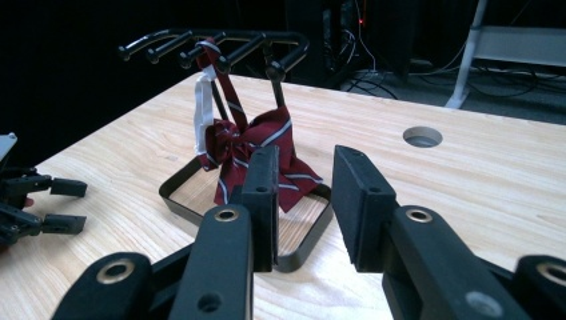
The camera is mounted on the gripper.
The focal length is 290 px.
Find the depth of point (x=345, y=68). (in cm) 183.0 centimetres
Depth to point (x=501, y=186), please. (in cm) 31.1 centimetres
Is point (x=453, y=220) farther from the camera than point (x=470, y=86)? no
